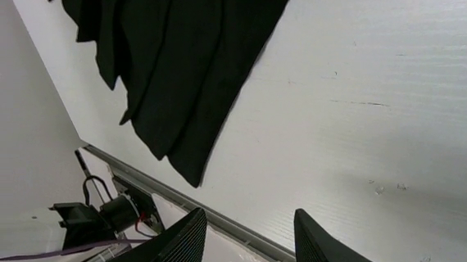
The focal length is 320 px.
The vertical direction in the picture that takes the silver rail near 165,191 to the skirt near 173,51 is up.
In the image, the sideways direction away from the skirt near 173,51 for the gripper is right.
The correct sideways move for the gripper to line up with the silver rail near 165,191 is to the left.
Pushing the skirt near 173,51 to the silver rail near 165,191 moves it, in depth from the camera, farther
